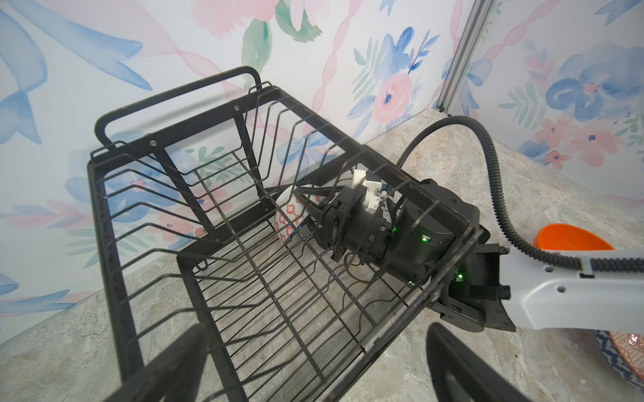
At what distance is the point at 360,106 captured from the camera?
531 mm

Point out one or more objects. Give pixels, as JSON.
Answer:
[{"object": "tilted bowl", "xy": [289, 219]}, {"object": "black wire dish rack", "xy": [174, 166]}]

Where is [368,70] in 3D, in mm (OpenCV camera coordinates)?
(111, -273, 483)

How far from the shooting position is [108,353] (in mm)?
335

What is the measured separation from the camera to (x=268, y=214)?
0.418 metres

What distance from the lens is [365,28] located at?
16.42 inches

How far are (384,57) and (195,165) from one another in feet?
1.438

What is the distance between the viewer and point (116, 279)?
14.4cm

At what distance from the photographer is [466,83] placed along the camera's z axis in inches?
25.93

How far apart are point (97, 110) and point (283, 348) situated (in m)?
0.377

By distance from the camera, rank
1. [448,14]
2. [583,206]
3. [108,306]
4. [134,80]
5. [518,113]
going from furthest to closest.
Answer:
[518,113] > [448,14] > [583,206] > [134,80] > [108,306]

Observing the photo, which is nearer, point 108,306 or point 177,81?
point 108,306

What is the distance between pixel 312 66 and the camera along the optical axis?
1.313 ft

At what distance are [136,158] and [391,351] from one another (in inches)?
15.36

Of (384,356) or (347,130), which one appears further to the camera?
(347,130)

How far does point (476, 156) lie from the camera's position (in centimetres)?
55.9

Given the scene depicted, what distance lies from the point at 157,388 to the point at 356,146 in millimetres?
191

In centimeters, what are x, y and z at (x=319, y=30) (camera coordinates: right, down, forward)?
(0.4, -27.2, 37.1)
